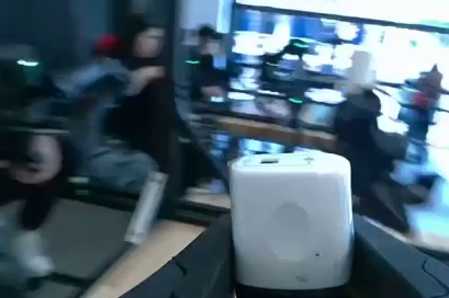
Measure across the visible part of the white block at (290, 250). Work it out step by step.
Actual size ~ 2.9 cm
Opposite edges: (235, 254), (352, 247)
Size in pixels = sqrt((352 - 235)**2 + (254 - 247)**2) = 117 px
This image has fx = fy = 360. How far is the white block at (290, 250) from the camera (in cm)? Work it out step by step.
Depth = focal length * actual size / size in pixels = 360 * 2.9 / 117 = 8.9 cm
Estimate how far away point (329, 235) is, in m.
0.086
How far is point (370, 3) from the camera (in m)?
3.686
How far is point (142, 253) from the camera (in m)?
0.646
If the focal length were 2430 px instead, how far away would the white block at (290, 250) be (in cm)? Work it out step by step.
Depth = focal length * actual size / size in pixels = 2430 * 2.9 / 117 = 60.2 cm
